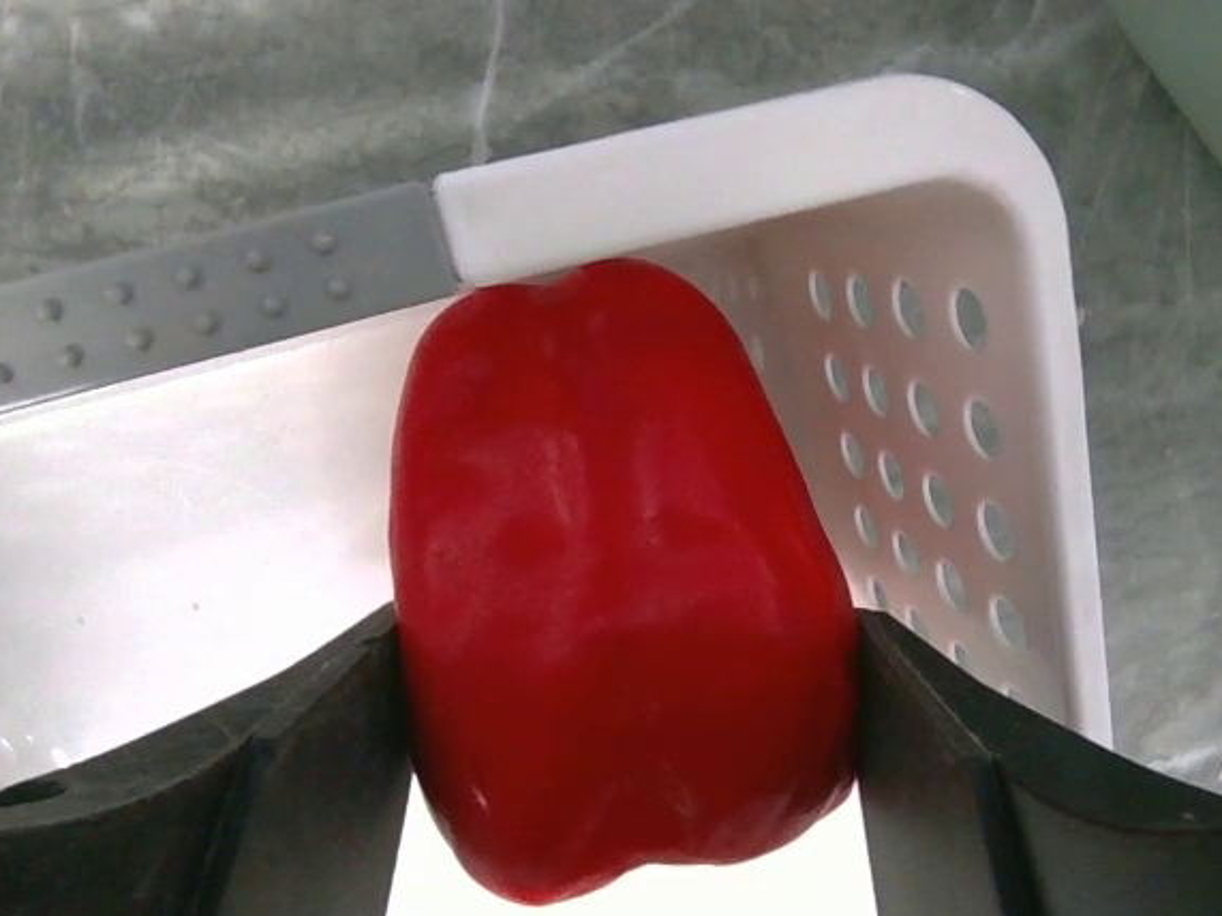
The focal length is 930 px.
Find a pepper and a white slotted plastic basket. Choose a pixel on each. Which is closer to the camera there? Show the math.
Pepper: pixel (628, 626), depth ~ 11.4 cm
White slotted plastic basket: pixel (73, 450), depth ~ 16.3 cm
Compare the depths: 11.4 < 16.3
Answer: pepper
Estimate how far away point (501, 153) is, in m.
0.16
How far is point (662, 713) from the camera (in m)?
0.12
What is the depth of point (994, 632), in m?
0.14
